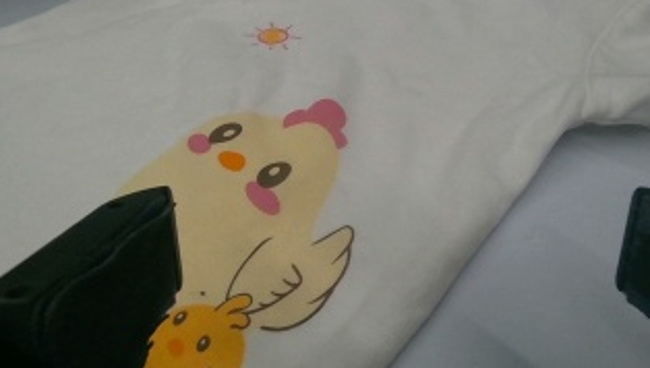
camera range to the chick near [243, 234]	146 millimetres
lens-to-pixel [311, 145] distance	169 millimetres
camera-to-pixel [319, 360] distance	117 millimetres
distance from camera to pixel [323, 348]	119 millimetres
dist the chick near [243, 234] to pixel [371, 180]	46 millimetres
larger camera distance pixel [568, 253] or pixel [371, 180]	pixel [371, 180]
